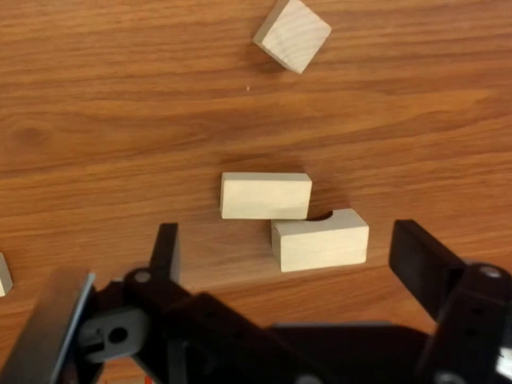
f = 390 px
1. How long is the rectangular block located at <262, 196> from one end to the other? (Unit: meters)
In real life, the rectangular block located at <262, 196> is about 0.062 m long.
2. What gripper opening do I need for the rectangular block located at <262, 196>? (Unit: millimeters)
The real width of the rectangular block located at <262, 196> is roughly 32 mm.
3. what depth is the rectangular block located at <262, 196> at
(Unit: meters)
The camera sees the rectangular block located at <262, 196> at a depth of 0.270 m.
